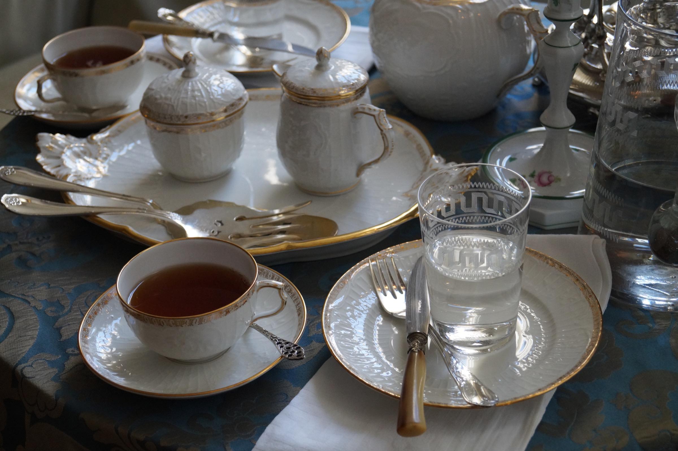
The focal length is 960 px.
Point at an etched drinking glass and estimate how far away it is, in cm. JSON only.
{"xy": [475, 252], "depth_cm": 62.0}
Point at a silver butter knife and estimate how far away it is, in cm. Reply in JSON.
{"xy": [219, 36], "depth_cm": 103.0}
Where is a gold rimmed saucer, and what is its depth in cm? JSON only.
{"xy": [505, 369], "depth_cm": 62.4}
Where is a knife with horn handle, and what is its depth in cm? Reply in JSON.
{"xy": [414, 355], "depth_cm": 61.1}
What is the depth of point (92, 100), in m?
0.949
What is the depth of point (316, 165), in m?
0.812
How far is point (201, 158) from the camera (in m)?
0.837
